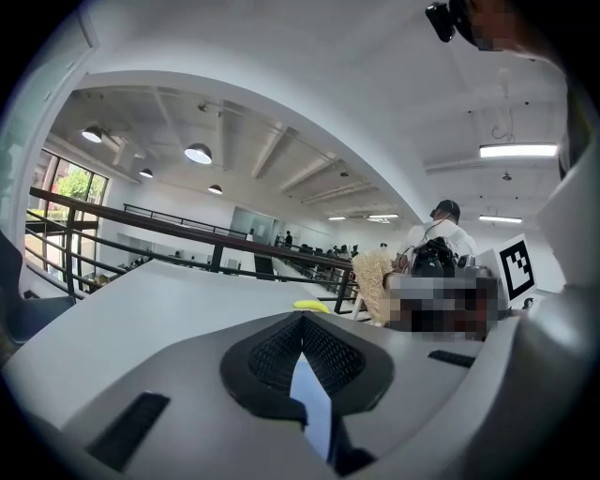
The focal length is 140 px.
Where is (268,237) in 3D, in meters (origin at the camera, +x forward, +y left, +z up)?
(6.818, 1.521, 0.223)

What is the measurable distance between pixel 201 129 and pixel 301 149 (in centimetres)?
310.5

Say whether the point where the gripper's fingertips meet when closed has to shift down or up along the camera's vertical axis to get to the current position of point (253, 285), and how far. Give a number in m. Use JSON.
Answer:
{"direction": "down", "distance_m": 0.210}

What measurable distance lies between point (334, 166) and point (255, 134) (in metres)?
2.502

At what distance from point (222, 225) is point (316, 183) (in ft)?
14.596

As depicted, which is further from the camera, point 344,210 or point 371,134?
point 344,210

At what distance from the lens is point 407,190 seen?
6.692 feet

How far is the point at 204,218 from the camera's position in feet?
18.022

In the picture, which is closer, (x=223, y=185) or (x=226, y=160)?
(x=226, y=160)

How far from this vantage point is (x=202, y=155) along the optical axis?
199.1 cm

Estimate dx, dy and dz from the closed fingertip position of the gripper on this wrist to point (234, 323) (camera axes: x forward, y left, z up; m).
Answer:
(0.306, 0.227, -0.223)

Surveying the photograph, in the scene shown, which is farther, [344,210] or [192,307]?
[344,210]

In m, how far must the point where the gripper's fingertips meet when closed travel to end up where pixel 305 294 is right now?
0.838

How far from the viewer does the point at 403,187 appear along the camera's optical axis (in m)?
1.962

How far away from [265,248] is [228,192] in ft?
19.459

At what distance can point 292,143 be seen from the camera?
140.62 inches

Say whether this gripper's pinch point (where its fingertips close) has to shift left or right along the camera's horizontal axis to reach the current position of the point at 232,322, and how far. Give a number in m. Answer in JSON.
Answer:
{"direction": "left", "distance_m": 0.240}

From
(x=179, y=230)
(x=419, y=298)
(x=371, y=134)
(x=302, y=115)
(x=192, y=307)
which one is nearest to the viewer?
(x=419, y=298)

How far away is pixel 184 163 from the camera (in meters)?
4.534

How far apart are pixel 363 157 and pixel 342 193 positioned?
3914 mm

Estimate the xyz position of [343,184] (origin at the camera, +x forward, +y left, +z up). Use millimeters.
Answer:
(4820, -1597, 2118)

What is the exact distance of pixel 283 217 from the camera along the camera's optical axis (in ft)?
22.872

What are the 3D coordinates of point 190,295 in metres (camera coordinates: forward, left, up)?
(0.475, 0.445, -0.219)

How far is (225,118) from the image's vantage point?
105.27 inches

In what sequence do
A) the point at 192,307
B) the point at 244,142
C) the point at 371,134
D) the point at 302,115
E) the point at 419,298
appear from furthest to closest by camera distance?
the point at 244,142, the point at 371,134, the point at 302,115, the point at 192,307, the point at 419,298

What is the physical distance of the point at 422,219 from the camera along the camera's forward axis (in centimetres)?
241.3

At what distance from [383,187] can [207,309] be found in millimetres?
2362
